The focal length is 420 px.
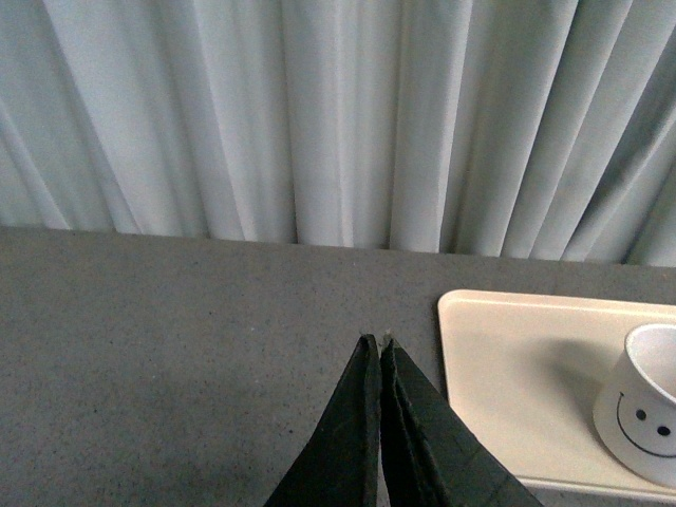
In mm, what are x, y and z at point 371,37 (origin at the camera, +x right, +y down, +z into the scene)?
(37, -246, 464)

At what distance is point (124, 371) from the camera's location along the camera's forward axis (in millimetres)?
402

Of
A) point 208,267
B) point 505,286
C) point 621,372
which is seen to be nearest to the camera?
point 621,372

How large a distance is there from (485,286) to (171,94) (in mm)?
457

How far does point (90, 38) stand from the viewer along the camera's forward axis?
0.453 m

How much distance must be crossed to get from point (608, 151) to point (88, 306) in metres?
0.620

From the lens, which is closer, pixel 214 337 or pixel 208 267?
pixel 214 337

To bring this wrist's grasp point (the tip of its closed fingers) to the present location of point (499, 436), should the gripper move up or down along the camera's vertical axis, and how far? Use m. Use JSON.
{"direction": "down", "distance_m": 0.124}

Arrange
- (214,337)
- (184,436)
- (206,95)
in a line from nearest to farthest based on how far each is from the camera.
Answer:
(184,436) → (214,337) → (206,95)

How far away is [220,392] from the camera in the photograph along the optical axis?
1.252 feet

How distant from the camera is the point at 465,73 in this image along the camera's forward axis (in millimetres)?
461

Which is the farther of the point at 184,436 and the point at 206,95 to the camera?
the point at 206,95

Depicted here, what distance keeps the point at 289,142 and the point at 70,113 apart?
280mm

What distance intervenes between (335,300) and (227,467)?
228 mm

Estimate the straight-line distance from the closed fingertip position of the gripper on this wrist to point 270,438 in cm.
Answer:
27.7

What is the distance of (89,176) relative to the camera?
586 millimetres

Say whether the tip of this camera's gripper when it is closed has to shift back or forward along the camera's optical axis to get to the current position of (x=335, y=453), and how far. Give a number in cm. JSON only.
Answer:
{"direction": "back", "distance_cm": 3.8}

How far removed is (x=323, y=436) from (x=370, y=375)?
1.8 centimetres

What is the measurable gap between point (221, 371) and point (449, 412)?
1.198ft

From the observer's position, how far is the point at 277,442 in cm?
33.9

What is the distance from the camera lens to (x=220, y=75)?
0.474 m

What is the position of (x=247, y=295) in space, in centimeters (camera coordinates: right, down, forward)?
(-10.9, 4.3, 51.0)

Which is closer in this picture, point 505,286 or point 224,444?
point 224,444

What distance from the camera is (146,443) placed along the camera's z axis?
1.106 ft

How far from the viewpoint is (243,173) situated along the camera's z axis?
0.556 meters

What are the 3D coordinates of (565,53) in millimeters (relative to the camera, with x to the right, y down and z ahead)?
(228, -206, 417)

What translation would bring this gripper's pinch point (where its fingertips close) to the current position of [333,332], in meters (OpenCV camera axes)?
(-0.014, 0.056, 0.352)
